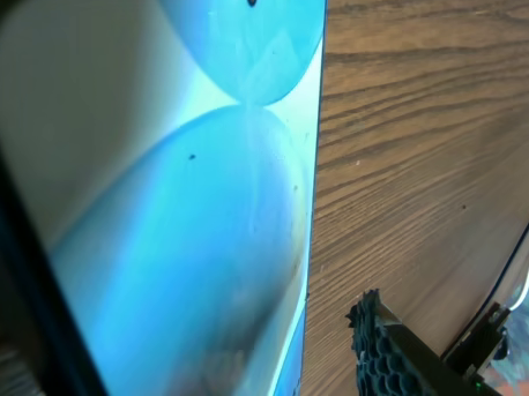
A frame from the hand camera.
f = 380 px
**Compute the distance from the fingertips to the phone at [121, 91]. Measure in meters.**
0.065m

